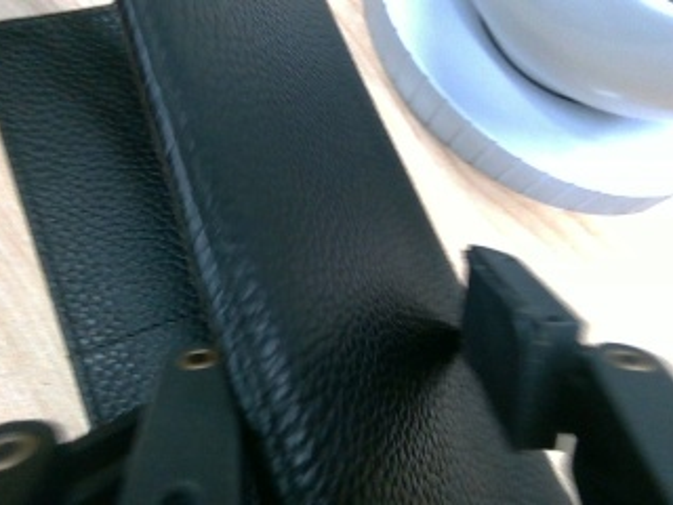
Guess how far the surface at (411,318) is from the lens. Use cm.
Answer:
About 8.6cm from the camera.
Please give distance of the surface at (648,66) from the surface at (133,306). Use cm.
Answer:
I get 14.0cm.
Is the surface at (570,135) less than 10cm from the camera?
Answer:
no
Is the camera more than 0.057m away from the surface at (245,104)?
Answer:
yes
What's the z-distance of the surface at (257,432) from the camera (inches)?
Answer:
The camera is 2.5in from the surface at (257,432).
